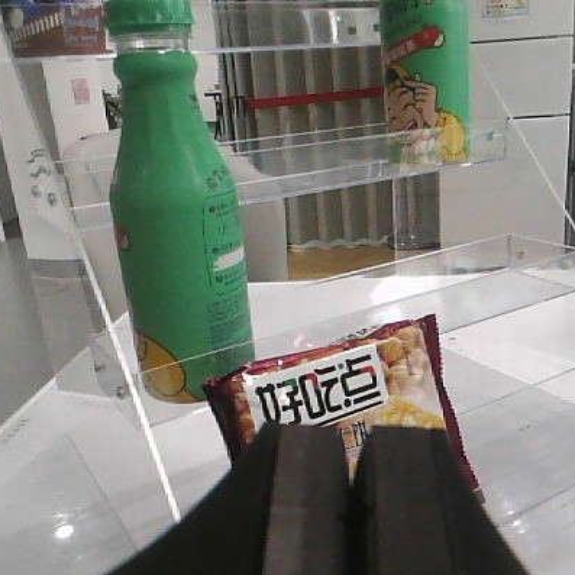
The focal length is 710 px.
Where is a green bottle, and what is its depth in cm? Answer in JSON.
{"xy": [174, 199], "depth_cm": 35.2}
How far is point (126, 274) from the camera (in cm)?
37.8
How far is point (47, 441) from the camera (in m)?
0.574
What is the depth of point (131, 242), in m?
0.364
